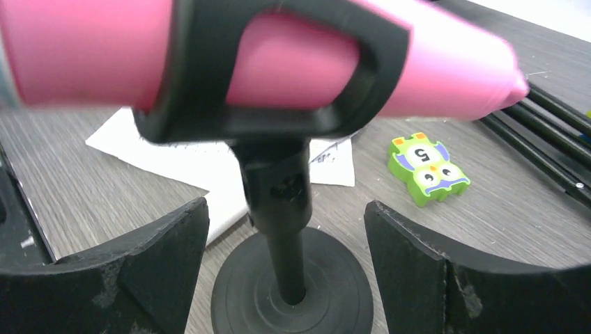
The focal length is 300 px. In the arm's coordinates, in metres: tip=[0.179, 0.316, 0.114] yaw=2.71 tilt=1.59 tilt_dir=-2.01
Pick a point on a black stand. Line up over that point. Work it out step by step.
Black stand: at (292, 285)
Spot straight below the gripper: (286, 282)
Offset right in the image ≈ 0.004 m
Offset up in the image ≈ -0.020 m
Image right, in the arm's axes = (cos(yaw), sin(yaw)) = (cos(2.71), sin(2.71)) = (-0.908, 0.418)
Image up, in the arm's axes = (-sin(yaw), cos(yaw)) = (-0.418, -0.908)
Move = offset right × image right + offset up × image up = 0.004 × (-0.908, 0.418) + (-0.020) × (-0.418, -0.908) = (0.005, 0.020) m
Goal = tip + move = (0.179, 0.316) + (0.005, 0.020) = (0.184, 0.336) m
Length of the move = √(0.005² + 0.020²) = 0.021 m
Lined up already (within 0.02 m)? 0.021 ≥ 0.02, so no
